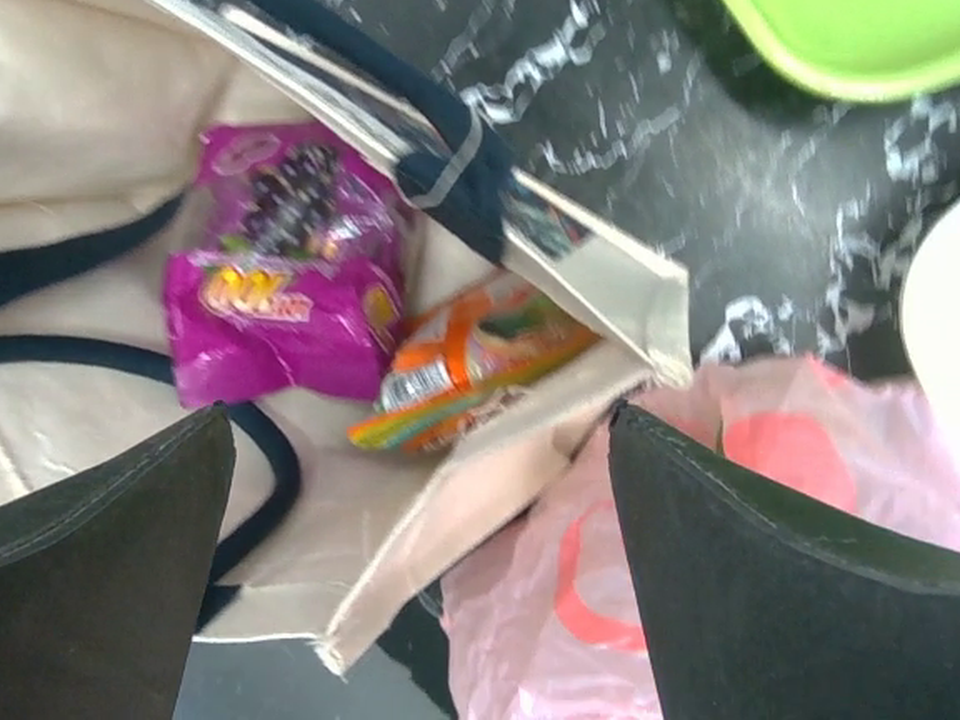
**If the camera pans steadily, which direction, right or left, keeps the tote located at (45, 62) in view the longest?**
Left

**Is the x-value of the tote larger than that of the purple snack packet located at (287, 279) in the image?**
No

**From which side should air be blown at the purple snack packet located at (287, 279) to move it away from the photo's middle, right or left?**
Right

